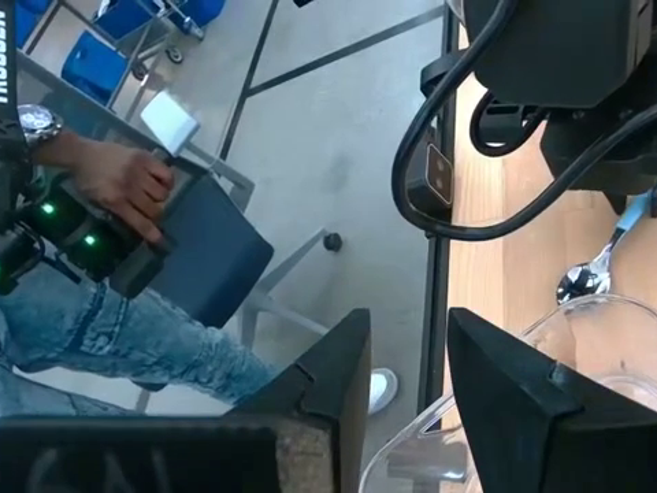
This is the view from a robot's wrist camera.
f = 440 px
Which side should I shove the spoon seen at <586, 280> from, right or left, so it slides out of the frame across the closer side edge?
left

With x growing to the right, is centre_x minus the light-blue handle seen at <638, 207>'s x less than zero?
yes

